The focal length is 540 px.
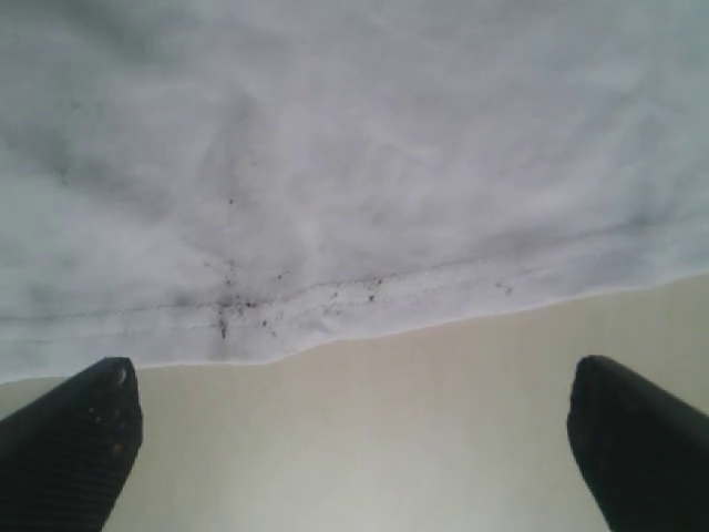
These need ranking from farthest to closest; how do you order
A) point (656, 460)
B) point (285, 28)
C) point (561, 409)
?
point (561, 409)
point (285, 28)
point (656, 460)

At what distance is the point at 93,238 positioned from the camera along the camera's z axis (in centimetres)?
15.8

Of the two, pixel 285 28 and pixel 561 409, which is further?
pixel 561 409

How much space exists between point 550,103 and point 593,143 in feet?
0.061

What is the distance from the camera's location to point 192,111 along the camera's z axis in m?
0.150

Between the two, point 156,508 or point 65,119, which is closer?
point 65,119

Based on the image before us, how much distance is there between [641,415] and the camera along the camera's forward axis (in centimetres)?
9.5

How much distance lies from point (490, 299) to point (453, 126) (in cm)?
5.6

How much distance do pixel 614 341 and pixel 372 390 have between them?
82 millimetres

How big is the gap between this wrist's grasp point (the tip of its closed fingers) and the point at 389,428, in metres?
0.074

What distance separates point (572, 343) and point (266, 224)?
0.355ft

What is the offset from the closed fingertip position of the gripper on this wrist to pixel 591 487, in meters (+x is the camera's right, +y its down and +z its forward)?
(0.047, 0.016, -0.007)

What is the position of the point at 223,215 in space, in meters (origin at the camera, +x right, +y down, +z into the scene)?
(-0.038, -0.009, 0.160)

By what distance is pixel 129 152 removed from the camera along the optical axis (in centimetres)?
15.2

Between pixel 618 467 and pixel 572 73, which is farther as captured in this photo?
pixel 572 73

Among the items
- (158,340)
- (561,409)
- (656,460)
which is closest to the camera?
(656,460)

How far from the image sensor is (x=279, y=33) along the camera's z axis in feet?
0.481

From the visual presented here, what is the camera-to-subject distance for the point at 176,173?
0.155m

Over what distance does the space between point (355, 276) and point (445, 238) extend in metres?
0.030

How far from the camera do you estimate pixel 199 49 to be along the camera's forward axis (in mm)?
146

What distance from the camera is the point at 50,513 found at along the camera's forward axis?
0.288ft

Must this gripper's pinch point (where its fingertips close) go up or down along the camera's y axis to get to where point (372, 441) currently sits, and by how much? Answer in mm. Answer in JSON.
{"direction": "down", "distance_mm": 34}

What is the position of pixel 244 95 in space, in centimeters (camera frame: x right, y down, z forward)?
(-3.0, -4.1, 15.0)

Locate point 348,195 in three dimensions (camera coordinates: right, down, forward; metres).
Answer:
(-0.001, -0.015, 0.161)

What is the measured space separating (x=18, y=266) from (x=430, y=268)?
0.121 meters

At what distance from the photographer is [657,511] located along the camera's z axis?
91 mm

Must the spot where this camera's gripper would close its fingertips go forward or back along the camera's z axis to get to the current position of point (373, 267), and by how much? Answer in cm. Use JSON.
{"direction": "forward", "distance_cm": 4.9}
